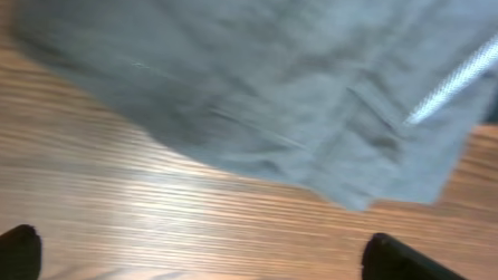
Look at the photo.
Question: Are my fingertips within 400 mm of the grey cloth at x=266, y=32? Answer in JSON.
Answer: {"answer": true}

